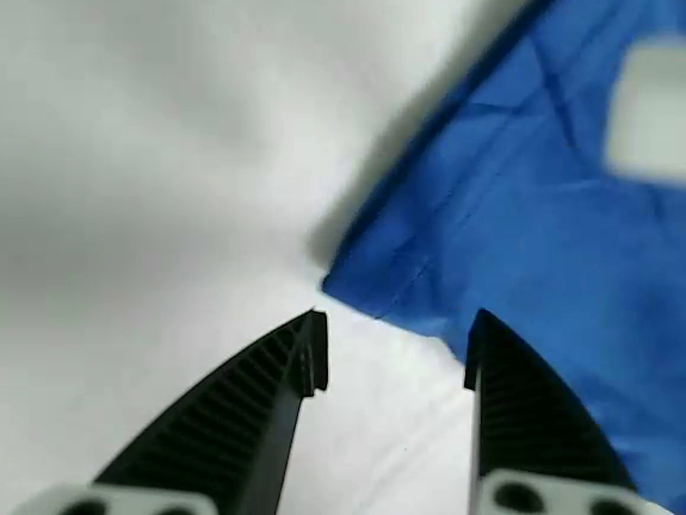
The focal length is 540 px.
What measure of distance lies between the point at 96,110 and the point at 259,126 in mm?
44

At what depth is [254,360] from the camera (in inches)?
4.46

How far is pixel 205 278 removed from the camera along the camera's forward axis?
6.52 inches

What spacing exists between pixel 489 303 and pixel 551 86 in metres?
0.059

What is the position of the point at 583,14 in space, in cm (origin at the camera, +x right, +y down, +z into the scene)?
(5.4, -5.5, 12.1)

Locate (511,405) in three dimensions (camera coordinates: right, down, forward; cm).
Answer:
(3.0, 2.6, 9.5)

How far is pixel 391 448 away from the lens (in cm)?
19.3

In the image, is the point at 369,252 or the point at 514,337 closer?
the point at 514,337

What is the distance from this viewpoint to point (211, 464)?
8.5cm

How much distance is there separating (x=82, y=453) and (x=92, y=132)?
116 mm

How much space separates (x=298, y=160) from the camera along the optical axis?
15.0 centimetres

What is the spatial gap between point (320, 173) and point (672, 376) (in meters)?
0.124

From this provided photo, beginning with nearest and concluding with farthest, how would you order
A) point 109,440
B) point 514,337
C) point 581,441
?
point 581,441 → point 514,337 → point 109,440

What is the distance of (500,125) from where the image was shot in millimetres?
134

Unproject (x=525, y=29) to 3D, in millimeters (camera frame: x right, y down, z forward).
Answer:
(42, -52, 123)

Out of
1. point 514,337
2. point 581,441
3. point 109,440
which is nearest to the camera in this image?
point 581,441

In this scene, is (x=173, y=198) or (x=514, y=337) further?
(x=173, y=198)

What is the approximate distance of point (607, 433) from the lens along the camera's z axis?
16.9 cm

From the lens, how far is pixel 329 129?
14.7 centimetres

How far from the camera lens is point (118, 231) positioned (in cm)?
16.0

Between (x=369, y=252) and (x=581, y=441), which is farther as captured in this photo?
(x=369, y=252)

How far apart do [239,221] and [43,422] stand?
104 mm

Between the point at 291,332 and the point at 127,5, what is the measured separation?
0.300 feet
